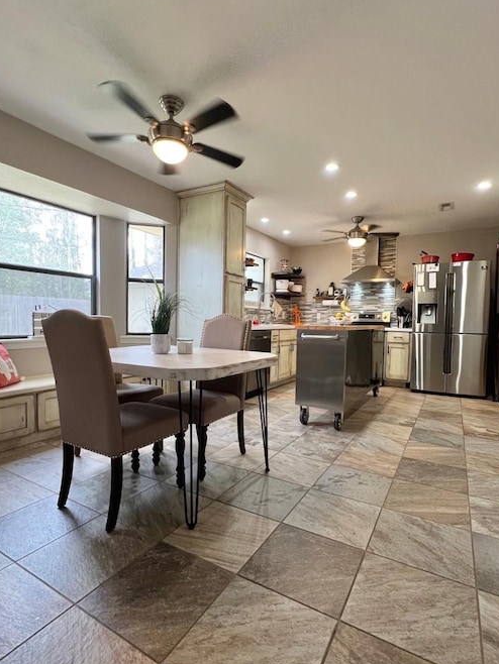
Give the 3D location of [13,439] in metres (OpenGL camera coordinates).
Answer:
(-1.84, -0.85, -2.69)

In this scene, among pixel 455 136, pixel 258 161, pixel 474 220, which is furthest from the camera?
pixel 474 220

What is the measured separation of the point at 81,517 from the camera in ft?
5.78

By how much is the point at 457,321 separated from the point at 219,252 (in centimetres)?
341

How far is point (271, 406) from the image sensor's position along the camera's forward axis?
408 cm

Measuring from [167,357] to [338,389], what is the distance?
1.83 meters

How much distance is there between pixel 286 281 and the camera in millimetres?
6732

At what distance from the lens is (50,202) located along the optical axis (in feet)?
11.4

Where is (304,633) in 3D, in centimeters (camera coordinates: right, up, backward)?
(18, -99, -110)

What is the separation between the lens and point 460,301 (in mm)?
4720

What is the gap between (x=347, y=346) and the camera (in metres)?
3.17

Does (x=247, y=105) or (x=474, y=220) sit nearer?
(x=247, y=105)

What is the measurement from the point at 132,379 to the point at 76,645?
2781mm

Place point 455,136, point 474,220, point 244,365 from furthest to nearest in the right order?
1. point 474,220
2. point 455,136
3. point 244,365

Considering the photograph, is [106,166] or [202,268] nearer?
[106,166]

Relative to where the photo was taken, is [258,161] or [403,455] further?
[258,161]

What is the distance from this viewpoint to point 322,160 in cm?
335

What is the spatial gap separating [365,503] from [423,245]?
5.17m

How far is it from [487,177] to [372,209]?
1387 millimetres

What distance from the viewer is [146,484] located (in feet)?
6.97

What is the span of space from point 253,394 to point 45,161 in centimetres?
278

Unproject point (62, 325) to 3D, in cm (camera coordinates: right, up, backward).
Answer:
(-86, 3, -160)

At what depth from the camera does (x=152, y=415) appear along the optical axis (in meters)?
1.84
